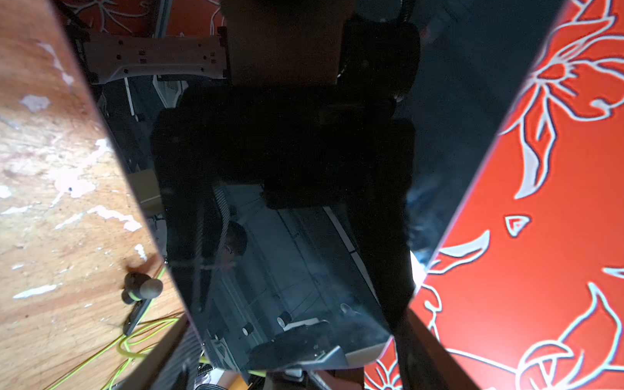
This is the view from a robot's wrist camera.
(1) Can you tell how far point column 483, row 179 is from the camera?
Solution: The depth is 53.2 centimetres.
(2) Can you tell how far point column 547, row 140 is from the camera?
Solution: The depth is 49.1 centimetres.
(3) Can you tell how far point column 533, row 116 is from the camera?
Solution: The depth is 49.7 centimetres.
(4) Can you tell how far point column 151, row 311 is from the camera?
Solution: The depth is 20.3 centimetres.
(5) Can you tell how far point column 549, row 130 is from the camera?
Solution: The depth is 48.9 centimetres.
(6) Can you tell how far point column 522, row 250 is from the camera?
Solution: The depth is 51.3 centimetres.
